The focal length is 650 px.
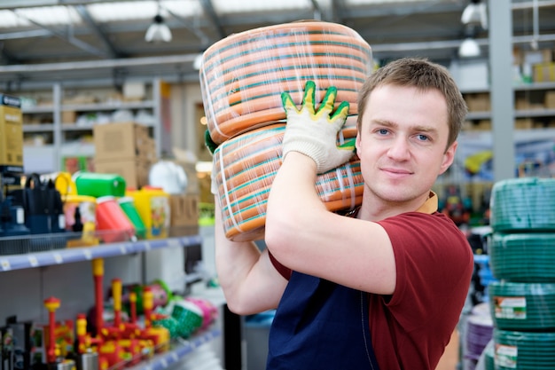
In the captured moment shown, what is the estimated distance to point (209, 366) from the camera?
4.38 meters

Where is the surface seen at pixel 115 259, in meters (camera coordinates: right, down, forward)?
(-1.12, 0.51, 4.52)

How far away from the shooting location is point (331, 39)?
1647 mm

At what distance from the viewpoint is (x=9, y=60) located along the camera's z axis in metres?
15.0

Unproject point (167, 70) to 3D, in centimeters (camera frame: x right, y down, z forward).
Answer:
(-250, -259, 1480)

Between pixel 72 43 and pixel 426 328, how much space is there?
13.8m

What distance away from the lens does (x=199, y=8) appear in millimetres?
12906

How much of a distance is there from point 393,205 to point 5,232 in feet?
5.48

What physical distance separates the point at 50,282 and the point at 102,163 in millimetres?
1462

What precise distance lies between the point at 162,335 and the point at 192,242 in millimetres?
950

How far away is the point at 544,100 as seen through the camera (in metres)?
11.9

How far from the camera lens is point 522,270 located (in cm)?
347

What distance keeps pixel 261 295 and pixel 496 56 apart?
3.61 metres

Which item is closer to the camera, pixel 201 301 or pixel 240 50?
pixel 240 50

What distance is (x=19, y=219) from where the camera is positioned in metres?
2.64

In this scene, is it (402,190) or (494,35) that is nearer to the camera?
(402,190)

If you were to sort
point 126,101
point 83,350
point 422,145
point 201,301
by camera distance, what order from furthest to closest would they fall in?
point 126,101, point 201,301, point 83,350, point 422,145

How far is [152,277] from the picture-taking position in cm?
494

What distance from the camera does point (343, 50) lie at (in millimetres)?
1659

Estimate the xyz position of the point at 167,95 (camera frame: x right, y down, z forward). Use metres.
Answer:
(-2.35, -1.91, 13.93)

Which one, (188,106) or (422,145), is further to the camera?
(188,106)

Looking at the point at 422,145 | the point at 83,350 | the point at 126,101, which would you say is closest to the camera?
the point at 422,145

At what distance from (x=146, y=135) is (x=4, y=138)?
231 cm
